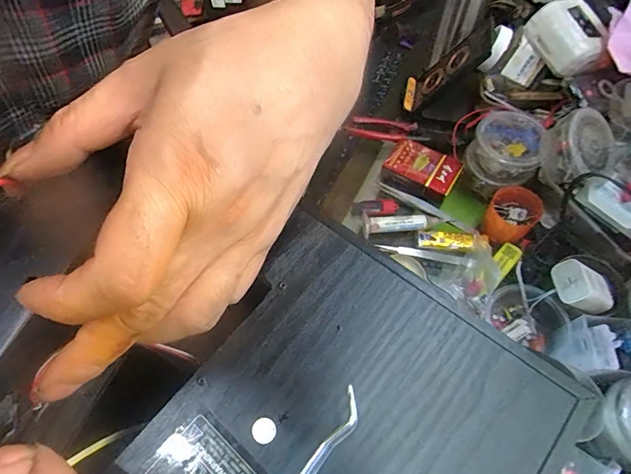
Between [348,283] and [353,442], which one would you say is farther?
[348,283]

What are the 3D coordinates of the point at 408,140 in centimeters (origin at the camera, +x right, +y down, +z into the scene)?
(12.3, -12.9, 57.2)

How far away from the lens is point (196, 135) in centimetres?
14.4

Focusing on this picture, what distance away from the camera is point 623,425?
14.22 inches

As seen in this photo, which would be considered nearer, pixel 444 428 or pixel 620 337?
pixel 444 428

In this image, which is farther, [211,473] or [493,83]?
[493,83]

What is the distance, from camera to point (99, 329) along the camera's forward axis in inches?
5.97

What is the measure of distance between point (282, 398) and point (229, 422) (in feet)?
0.083

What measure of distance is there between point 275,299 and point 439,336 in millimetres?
80

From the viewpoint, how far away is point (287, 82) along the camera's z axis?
168 mm

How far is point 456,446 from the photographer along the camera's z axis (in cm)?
17.6

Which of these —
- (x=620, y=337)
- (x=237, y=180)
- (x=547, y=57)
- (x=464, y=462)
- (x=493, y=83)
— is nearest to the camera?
(x=237, y=180)

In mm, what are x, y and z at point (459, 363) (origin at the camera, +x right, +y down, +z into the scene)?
(64, 57, 194)

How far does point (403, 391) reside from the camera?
0.187 metres

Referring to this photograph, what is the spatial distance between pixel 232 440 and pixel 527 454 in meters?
0.119

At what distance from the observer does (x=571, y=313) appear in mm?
426

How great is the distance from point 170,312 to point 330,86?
115mm

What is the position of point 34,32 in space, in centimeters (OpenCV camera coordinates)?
(-15.2, -11.1, 22.0)

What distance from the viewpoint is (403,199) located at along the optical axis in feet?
1.775

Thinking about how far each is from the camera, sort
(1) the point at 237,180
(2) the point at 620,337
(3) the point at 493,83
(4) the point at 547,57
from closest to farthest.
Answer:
(1) the point at 237,180, (2) the point at 620,337, (4) the point at 547,57, (3) the point at 493,83

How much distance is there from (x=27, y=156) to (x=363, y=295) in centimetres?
15.9

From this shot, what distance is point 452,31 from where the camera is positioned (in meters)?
0.609

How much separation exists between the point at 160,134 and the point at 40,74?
0.161 meters
